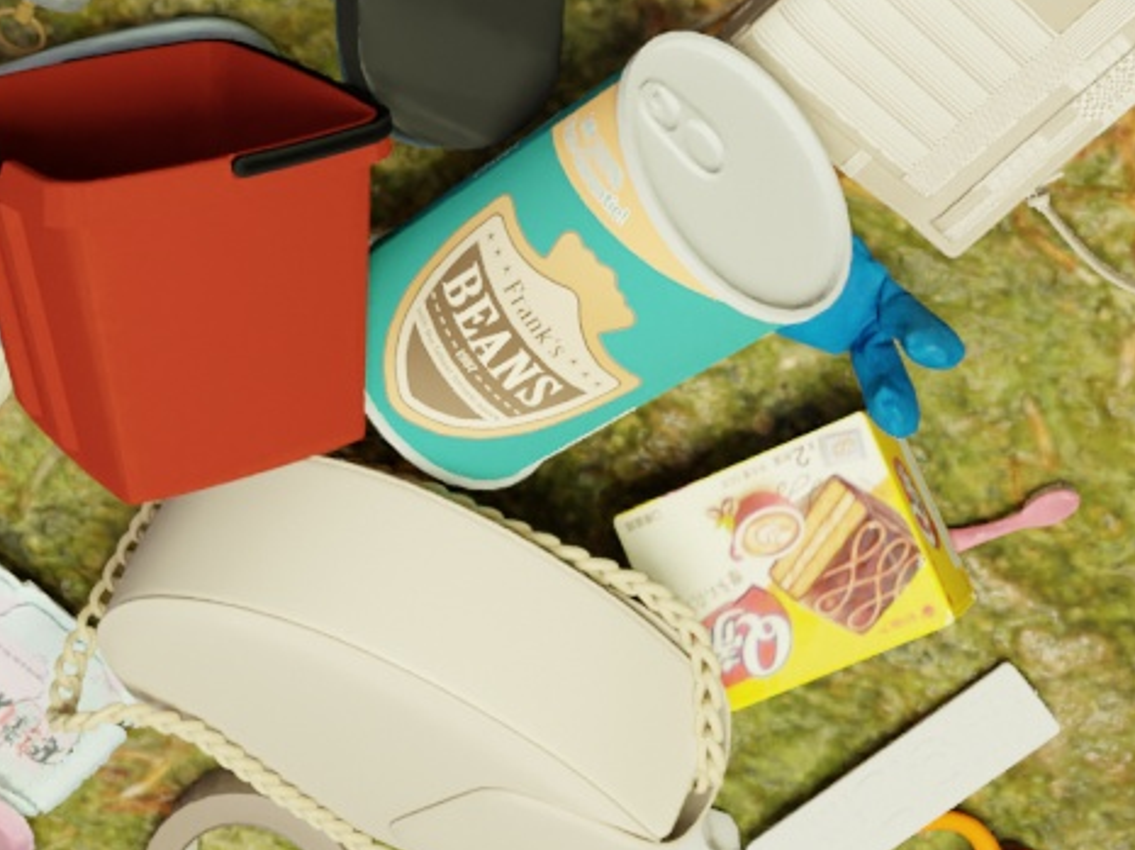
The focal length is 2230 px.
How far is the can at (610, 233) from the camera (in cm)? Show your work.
Opposite edges: (365, 392), (821, 141)
Actual span ≈ 17.2 cm
Span in pixels = √((821 - 365)² + (392 - 141)²) = 521 px
Depth = focal length × actual span / span in pixels = 2230 × 17.2 / 521 = 73.6 cm
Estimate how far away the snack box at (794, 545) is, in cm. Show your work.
Opposite edges: (629, 565), (906, 447)
Actual span ≈ 11.1 cm
Span in pixels = √((906 - 629)² + (565 - 447)²) = 301 px
Depth = focal length × actual span / span in pixels = 2230 × 11.1 / 301 = 82.2 cm
